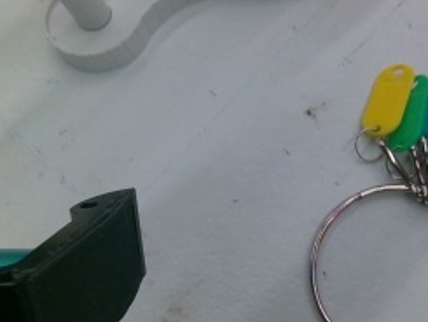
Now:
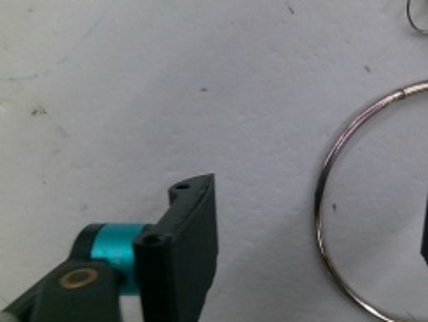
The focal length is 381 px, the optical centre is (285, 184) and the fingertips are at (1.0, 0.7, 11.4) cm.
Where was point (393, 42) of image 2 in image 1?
[351, 167]
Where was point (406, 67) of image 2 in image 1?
[360, 181]
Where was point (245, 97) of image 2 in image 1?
[261, 204]
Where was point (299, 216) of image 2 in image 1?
[300, 281]
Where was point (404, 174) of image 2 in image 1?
[369, 248]
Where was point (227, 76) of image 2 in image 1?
[250, 192]
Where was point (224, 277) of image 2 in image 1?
out of view
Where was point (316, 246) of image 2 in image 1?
[314, 303]
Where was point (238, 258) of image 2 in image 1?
[258, 315]
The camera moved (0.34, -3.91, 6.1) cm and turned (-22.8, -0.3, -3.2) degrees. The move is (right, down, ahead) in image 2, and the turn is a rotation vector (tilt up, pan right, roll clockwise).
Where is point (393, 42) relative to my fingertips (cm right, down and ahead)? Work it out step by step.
Same point in image 1: (351, 167)
Lens distortion: small
With the camera's turn undone = (351, 167) rotated by (22.8, 0.3, 3.2) degrees = (366, 8)
Disparity in y = 8 − 42 = -34 px
Pixels from centre = 8 − 184 = -176 px
Depth = (focal length × move down − pixels from centre × move ahead) / disparity = (381 × (-3.91) − (-176) × 6.1) / (-34) = (-1489.71 − (-1073.6)) / (-34) = -416.11 / (-34) = 12.2 cm
Right of the camera = (x − centre x) × depth / focal length = (393 − 285) × 12.2 / 381 = 3.5 cm
Down from the camera = (y − centre y) × depth / focal length = (42 − 184) × 12.2 / 381 = -4.5 cm
From the fingertips = (right, down, depth) − fingertips = (3.5, -4.5, 12.2) − (1.0, 0.7, 11.4) = (2.5, -5.2, 0.8) cm
Between the fingers? no
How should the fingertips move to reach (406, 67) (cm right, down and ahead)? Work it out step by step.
Same point in image 1: (360, 181)
Lens distortion: small
With the camera's turn undone = (360, 181) rotated by (22.8, 0.3, 3.2) degrees = (373, 25)
Disparity in y = 25 − 67 = -42 px
Pixels from centre = 25 − 184 = -159 px
Depth = (focal length × move down − pixels from centre × move ahead) / disparity = (381 × (-3.91) − (-159) × 6.1) / (-42) = (-1489.71 − (-969.9)) / (-42) = -519.81 / (-42) = 12.4 cm
Right of the camera = (x − centre x) × depth / focal length = (406 − 285) × 12.4 / 381 = 3.9 cm
Down from the camera = (y − centre y) × depth / focal length = (67 − 184) × 12.4 / 381 = -3.8 cm
From the fingertips = (right, down, depth) − fingertips = (3.9, -3.8, 12.4) − (1.0, 0.7, 11.4) = (2.9, -4.5, 1.0) cm
Between the fingers? no
